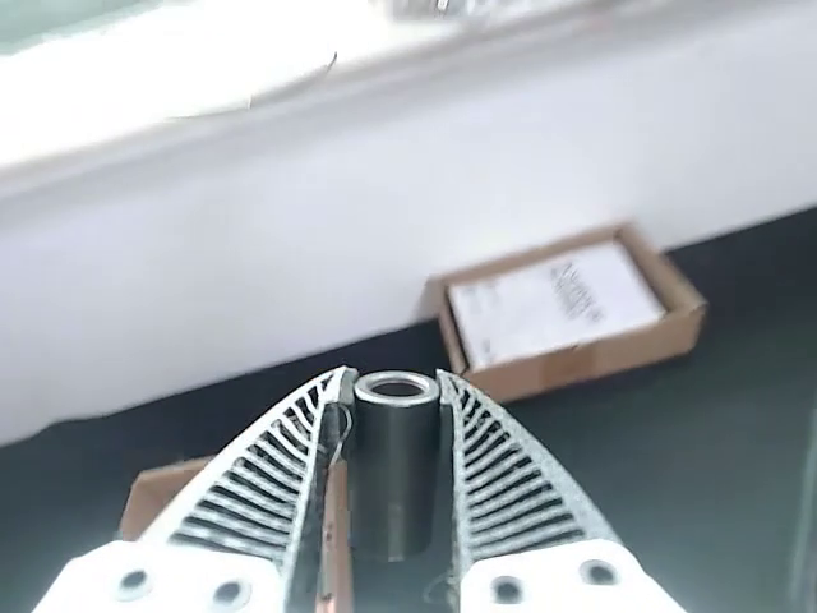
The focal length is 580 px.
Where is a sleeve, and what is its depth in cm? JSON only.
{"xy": [396, 492], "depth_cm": 12.2}
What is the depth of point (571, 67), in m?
0.396
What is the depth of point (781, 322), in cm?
43.9
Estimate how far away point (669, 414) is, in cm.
41.7
